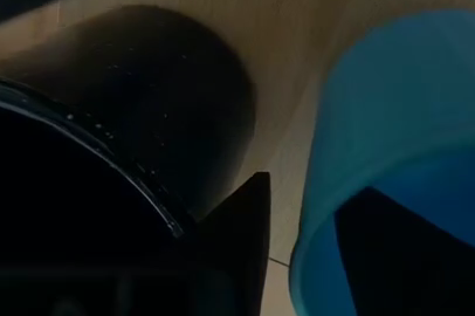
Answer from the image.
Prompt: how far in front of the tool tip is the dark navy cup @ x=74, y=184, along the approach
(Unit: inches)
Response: 1.6

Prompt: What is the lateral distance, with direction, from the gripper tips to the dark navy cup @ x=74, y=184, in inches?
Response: 3.6 to the left

